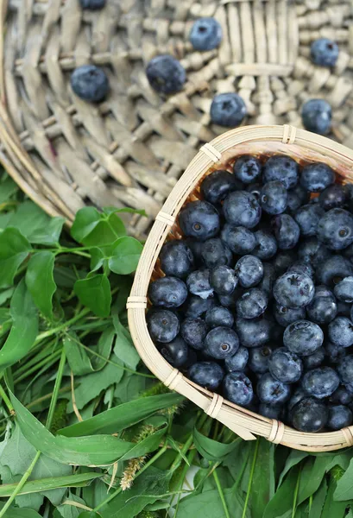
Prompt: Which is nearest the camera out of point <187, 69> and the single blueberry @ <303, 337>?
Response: single blueberry @ <303, 337>

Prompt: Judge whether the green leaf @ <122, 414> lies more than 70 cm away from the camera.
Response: nope

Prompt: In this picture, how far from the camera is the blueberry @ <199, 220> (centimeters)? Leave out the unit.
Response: 31.3

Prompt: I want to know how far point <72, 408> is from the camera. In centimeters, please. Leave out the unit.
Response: 33.6

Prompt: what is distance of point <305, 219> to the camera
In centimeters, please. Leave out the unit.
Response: 31.7

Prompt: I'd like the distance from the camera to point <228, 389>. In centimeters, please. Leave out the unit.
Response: 30.4

